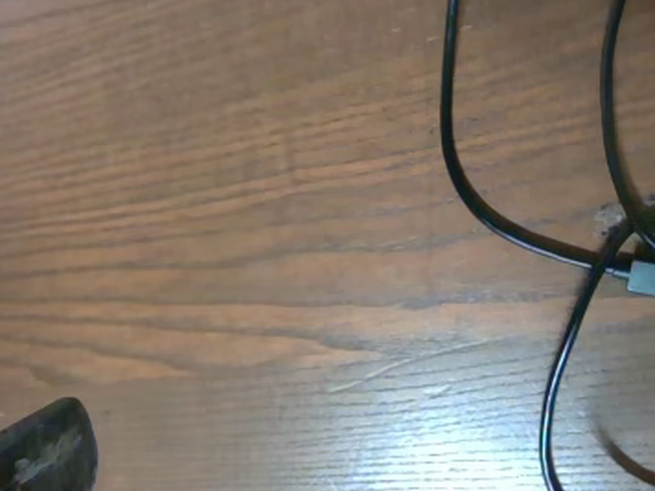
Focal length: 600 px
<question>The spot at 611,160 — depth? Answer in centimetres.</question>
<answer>22.6 cm</answer>
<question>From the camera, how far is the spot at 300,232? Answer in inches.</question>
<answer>11.0 in</answer>
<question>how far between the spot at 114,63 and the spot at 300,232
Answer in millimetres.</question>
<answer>133 mm</answer>
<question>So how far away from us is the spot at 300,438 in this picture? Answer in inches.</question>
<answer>11.3 in</answer>
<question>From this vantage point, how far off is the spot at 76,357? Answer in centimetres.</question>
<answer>33.7 cm</answer>
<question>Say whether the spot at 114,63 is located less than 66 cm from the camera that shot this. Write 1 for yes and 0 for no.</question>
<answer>1</answer>
